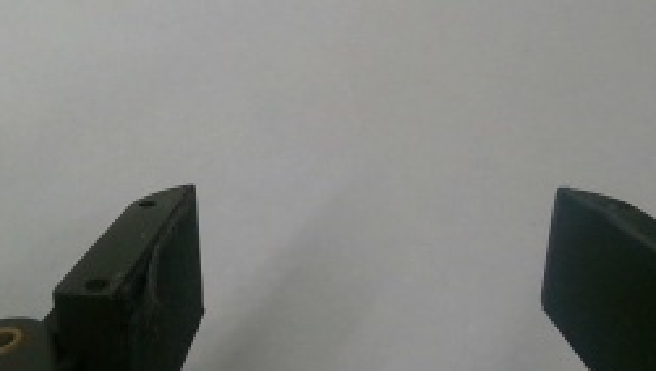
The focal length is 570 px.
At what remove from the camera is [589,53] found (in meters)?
0.236

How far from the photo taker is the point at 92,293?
0.218 feet

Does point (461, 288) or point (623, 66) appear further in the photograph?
point (623, 66)

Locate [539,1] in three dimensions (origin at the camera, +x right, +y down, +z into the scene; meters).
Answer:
(0.090, -0.078, 0.248)

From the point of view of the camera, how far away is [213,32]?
0.195m

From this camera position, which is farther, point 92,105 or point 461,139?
point 461,139

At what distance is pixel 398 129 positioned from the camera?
0.624ft

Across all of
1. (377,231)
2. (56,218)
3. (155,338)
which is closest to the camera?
(155,338)

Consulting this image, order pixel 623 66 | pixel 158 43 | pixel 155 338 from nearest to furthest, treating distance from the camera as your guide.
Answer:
1. pixel 155 338
2. pixel 158 43
3. pixel 623 66

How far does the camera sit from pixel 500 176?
0.189m

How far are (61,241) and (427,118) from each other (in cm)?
12.0

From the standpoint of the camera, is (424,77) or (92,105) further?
(424,77)

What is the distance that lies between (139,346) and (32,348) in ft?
0.041

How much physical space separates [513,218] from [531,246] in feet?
0.035

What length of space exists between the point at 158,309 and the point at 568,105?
7.24 inches

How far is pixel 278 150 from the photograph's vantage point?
0.175 m

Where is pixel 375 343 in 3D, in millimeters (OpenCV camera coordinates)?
(12, 42, 148)

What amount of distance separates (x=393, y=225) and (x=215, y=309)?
58mm

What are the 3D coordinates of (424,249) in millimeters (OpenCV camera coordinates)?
(29, 19, 167)

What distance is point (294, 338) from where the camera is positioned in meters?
0.144

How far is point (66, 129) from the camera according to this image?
0.529 ft

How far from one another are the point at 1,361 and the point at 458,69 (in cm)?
18.4

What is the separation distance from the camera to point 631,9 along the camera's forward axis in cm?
26.0
